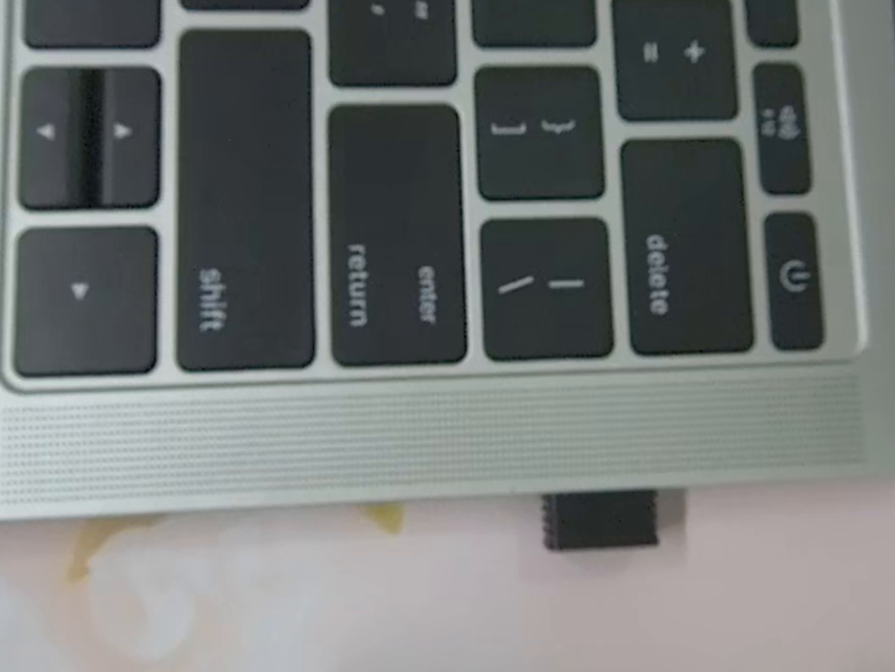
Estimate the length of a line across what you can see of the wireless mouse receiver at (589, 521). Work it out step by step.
True span ≈ 1.5 cm
Edge pixels: (541, 523), (660, 519)
Apparent span = √((660 − 541)² + (523 − 519)²) = 119 px
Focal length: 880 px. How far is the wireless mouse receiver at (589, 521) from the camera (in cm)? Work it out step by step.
Distance = focal length × true span ÷ apparent span = 880 × 1.5 ÷ 119 = 11.1 cm
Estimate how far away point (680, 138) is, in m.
0.117
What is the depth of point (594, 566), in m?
0.119
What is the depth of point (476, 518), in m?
0.118
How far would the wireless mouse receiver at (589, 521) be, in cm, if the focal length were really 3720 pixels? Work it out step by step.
Distance = focal length × true span ÷ apparent span = 3720 × 1.5 ÷ 119 = 46.9 cm
